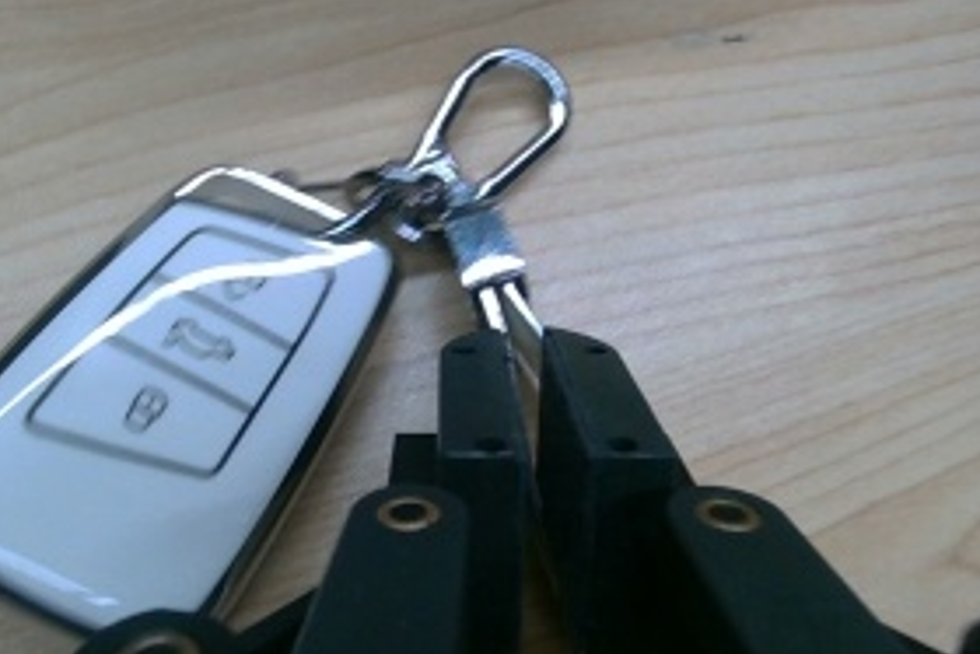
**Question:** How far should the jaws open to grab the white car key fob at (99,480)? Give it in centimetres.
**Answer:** 4.2 centimetres

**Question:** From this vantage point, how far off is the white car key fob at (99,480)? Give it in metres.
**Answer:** 0.094 metres

